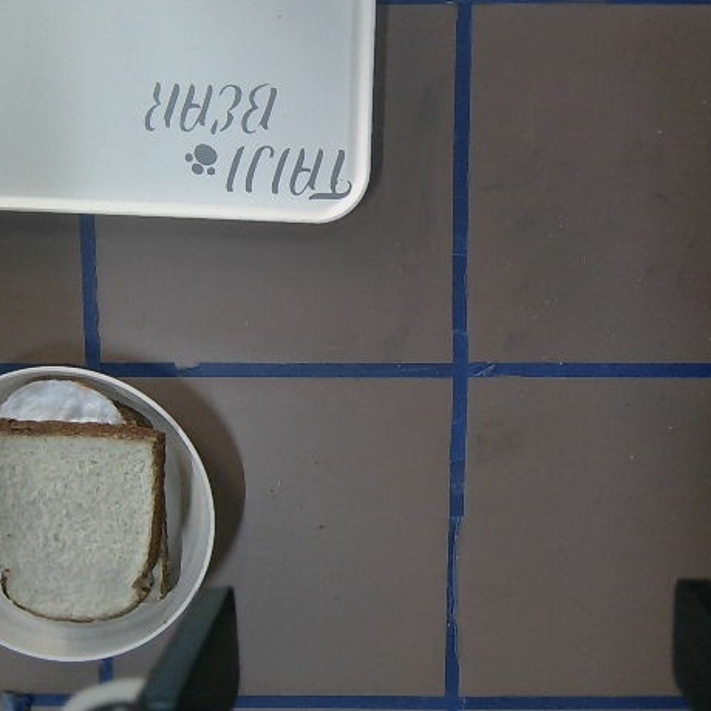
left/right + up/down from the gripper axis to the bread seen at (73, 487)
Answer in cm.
left 21.7, down 6.1
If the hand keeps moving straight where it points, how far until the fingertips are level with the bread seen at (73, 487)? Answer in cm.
28.5
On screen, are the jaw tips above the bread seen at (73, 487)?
no
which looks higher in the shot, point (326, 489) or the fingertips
point (326, 489)
